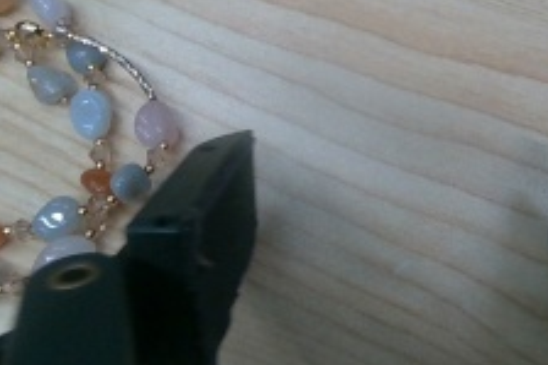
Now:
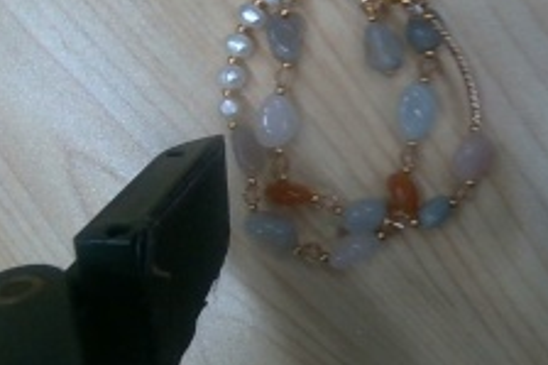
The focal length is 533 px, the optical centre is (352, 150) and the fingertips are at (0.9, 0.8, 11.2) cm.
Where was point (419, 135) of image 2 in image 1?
[103, 133]
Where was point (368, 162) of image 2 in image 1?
[67, 182]
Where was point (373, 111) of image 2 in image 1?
[62, 139]
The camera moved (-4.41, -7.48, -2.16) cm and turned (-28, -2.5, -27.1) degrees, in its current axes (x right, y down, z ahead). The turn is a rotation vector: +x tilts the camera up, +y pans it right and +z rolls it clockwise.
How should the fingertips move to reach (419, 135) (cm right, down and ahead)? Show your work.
Match in image 1: (103, 133)
Lens distortion: small
Corrected for the turn = (103, 133) rotated by (28, 2.5, 27.1) degrees = (192, -281)
Disparity in y = -281 - 135 = -416 px
Pixels from centre = -281 - 150 = -431 px
Depth = (focal length × move down - pixels from centre × move ahead) / disparity = (533 × (-7.48) - (-431) × (-2.16)) / (-416) = (-3986.84 - 930.96) / (-416) = -4917.8 / (-416) = 11.8 cm
Right of the camera = (x - centre x) × depth / focal length = (419 - 352) × 11.8 / 533 = 1.5 cm
Down from the camera = (y - centre y) × depth / focal length = (135 - 150) × 11.8 / 533 = -0.3 cm
From the fingertips = (right, down, depth) - fingertips = (1.5, -0.3, 11.8) - (0.9, 0.8, 11.2) = (0.6, -1.1, 0.6) cm
Between the fingers? maybe
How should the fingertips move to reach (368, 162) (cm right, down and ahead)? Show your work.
Match in image 1: (67, 182)
Lens distortion: small
Corrected for the turn = (67, 182) rotated by (28, 2.5, 27.1) degrees = (138, -237)
Disparity in y = -237 - 162 = -399 px
Pixels from centre = -237 - 150 = -387 px
Depth = (focal length × move down - pixels from centre × move ahead) / disparity = (533 × (-7.48) - (-387) × (-2.16)) / (-399) = (-3986.84 - 835.92) / (-399) = -4822.76 / (-399) = 12.1 cm
Right of the camera = (x - centre x) × depth / focal length = (368 - 352) × 12.1 / 533 = 0.4 cm
Down from the camera = (y - centre y) × depth / focal length = (162 - 150) × 12.1 / 533 = 0.3 cm
From the fingertips = (right, down, depth) - fingertips = (0.4, 0.3, 12.1) - (0.9, 0.8, 11.2) = (-0.5, -0.5, 0.9) cm
Between the fingers? maybe
